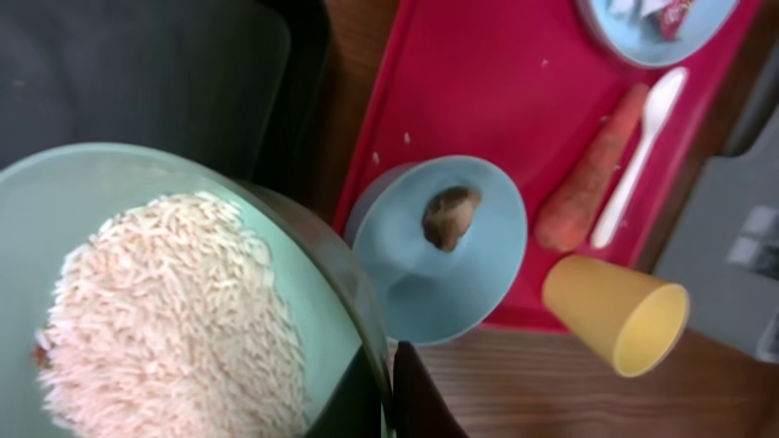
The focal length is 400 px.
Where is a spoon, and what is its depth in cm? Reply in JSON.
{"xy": [666, 90], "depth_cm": 32.0}
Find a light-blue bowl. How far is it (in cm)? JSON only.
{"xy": [442, 290], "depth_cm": 28.4}
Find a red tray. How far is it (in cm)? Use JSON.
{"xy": [502, 85], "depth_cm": 26.7}
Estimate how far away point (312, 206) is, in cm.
24.1
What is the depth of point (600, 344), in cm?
29.0
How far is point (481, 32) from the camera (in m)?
0.249
